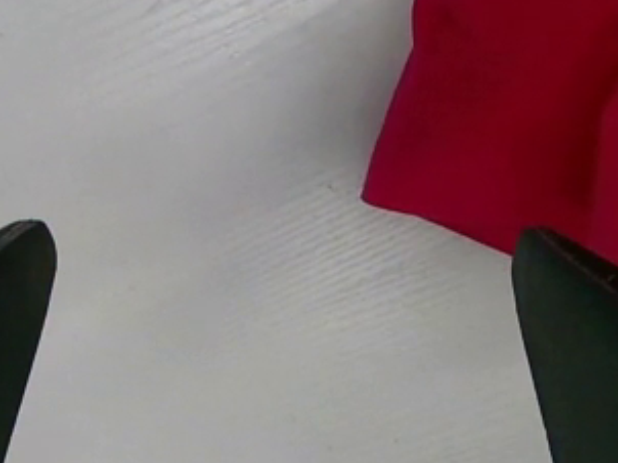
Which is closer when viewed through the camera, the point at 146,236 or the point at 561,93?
the point at 561,93

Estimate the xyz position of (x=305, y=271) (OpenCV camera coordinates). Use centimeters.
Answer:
(-0.1, 1.4, 29.2)

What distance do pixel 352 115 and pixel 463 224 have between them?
0.052 m

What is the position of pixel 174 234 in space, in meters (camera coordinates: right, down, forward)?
(-0.049, 0.001, 0.293)

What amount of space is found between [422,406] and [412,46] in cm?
13.4

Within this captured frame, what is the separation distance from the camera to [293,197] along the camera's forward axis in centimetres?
28.3

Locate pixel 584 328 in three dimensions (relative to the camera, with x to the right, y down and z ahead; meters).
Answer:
(0.038, 0.013, 0.113)

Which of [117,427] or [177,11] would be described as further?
[117,427]

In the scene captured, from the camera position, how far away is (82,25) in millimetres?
271

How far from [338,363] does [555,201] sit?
0.099m

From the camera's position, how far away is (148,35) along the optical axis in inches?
10.62

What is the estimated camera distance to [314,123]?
273 millimetres

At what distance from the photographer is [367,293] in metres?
0.292

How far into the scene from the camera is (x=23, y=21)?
274 millimetres

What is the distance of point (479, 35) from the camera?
24.9cm

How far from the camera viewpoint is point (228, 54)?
0.269m

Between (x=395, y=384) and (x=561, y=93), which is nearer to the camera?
(x=561, y=93)

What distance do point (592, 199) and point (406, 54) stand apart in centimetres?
7.7

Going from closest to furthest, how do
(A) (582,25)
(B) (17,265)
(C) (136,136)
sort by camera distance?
(B) (17,265) → (A) (582,25) → (C) (136,136)

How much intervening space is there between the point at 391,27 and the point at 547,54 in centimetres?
5.1

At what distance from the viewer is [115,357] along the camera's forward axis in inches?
12.34

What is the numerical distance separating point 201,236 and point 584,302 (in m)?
0.196

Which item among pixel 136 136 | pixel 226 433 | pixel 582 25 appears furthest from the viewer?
pixel 226 433
